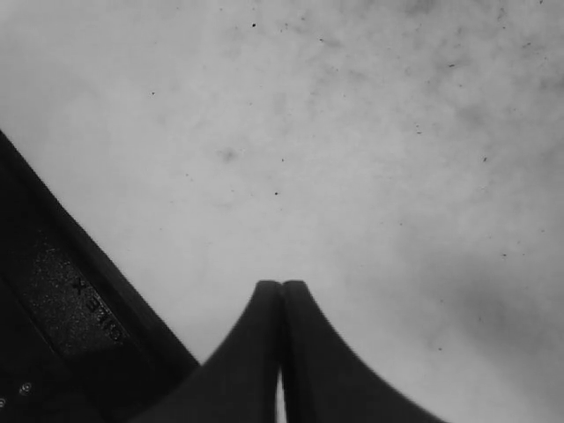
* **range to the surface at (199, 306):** 0.284 m
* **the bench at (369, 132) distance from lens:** 0.228 m
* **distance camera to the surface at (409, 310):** 0.234 m
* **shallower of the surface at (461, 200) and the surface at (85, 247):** the surface at (461, 200)
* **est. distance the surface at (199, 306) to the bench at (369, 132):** 0.157 m
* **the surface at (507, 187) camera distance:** 0.208 m
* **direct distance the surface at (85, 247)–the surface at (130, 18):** 0.160 m
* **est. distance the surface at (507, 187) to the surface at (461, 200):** 0.021 m
